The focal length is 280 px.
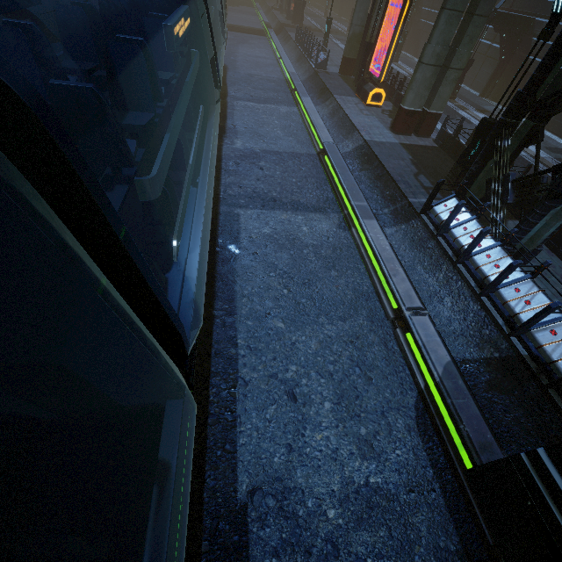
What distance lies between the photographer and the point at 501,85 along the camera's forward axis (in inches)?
882

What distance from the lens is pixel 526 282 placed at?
6938mm

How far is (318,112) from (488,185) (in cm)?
1138

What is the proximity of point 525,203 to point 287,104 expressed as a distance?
627 inches

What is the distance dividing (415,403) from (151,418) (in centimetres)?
568

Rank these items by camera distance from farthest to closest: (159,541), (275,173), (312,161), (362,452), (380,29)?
(380,29) > (312,161) > (275,173) > (362,452) > (159,541)

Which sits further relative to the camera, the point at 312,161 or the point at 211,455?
the point at 312,161

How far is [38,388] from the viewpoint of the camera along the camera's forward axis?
2248mm

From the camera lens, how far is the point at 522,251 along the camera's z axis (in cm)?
817

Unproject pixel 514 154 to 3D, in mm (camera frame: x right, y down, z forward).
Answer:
(7098, -3863, 8555)

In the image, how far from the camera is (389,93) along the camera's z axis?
18859 mm

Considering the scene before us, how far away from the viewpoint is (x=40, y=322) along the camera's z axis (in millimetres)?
1629

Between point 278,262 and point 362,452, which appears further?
point 278,262

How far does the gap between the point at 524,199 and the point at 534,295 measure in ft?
11.2

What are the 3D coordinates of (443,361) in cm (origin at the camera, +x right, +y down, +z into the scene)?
(367, 181, 633)

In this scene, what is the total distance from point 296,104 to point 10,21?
18.6 meters

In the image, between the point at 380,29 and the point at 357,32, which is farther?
the point at 357,32

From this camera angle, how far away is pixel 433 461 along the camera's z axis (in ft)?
18.4

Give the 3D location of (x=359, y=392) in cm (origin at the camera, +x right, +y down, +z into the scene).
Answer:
(177, 253, 634)

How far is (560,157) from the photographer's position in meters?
15.7

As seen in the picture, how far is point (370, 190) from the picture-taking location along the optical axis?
1195 centimetres

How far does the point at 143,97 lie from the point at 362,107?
17.1 meters

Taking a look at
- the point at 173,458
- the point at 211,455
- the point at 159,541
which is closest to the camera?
the point at 159,541
